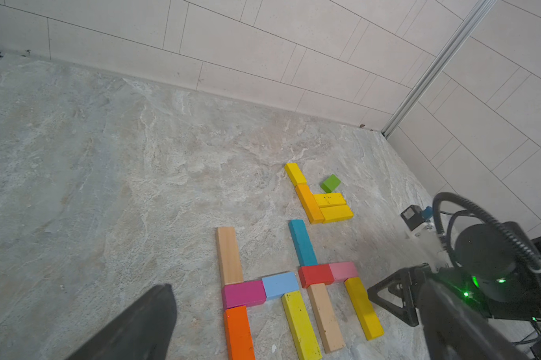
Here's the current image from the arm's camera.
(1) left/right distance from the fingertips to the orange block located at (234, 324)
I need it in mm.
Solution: 81 left
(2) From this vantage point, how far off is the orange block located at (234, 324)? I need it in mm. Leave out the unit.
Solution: 337
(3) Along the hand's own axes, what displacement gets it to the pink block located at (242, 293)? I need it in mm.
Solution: 78 left, 254 down and 179 forward
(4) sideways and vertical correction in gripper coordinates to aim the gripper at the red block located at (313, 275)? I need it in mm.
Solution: 25 right and 302 down
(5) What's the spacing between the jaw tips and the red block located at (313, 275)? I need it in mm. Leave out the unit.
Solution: 389
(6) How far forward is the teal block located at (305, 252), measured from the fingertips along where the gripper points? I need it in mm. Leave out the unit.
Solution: 281
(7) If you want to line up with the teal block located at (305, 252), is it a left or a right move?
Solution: right
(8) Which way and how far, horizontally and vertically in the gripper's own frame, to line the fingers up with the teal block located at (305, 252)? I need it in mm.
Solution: 12 right and 293 down
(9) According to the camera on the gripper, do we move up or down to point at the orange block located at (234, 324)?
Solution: down
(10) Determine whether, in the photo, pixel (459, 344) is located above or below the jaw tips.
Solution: below
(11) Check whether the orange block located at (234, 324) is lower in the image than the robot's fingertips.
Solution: yes
